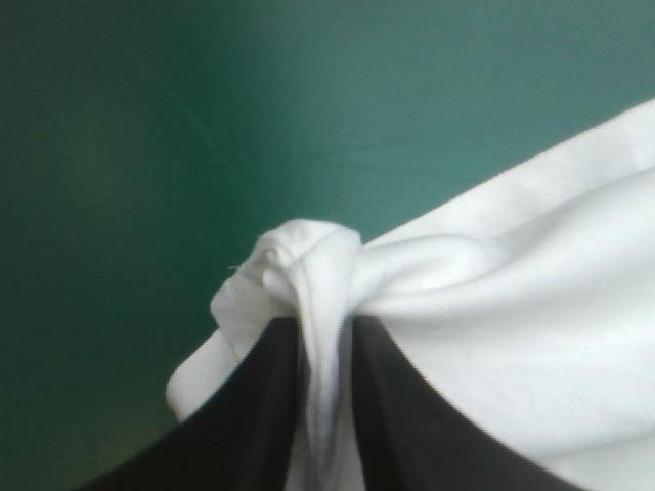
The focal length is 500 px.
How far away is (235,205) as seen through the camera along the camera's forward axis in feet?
0.62

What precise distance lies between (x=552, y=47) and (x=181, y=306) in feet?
0.55

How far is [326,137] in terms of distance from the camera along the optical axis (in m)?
0.19

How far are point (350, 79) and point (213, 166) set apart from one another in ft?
0.20

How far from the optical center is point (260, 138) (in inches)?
7.61

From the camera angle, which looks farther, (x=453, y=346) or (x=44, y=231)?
(x=44, y=231)

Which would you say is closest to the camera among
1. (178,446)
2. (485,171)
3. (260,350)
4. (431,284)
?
(178,446)

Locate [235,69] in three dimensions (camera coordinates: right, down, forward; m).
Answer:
(-0.035, -0.060, 0.202)

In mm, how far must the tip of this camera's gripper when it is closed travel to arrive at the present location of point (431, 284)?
38

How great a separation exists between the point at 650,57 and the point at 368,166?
4.30 inches

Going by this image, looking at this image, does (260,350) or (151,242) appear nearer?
(260,350)

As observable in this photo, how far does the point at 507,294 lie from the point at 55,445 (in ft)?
0.51

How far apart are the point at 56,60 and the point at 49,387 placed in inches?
5.08

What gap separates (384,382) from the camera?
0.284 feet

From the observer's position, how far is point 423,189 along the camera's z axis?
18.2 cm

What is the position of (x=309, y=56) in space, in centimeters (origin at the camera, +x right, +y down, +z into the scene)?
(-0.5, -6.4, 19.9)

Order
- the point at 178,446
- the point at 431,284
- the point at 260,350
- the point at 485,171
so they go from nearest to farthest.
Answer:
the point at 178,446, the point at 260,350, the point at 431,284, the point at 485,171

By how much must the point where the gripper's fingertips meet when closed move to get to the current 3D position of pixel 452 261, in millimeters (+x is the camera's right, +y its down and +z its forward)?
(35, -20, 23)

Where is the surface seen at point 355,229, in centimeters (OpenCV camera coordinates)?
(1.2, 0.3, 18.1)

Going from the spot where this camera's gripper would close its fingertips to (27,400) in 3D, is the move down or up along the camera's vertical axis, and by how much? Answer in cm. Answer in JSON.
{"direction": "down", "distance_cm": 3.1}

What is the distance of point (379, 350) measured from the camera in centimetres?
9.7

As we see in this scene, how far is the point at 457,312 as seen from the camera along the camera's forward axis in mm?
138

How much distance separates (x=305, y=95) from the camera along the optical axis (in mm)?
196

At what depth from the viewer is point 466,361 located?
0.14 metres

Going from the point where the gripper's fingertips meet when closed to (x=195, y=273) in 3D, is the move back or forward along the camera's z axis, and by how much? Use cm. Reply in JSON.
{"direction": "forward", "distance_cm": 6.3}

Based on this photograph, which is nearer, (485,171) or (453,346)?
(453,346)
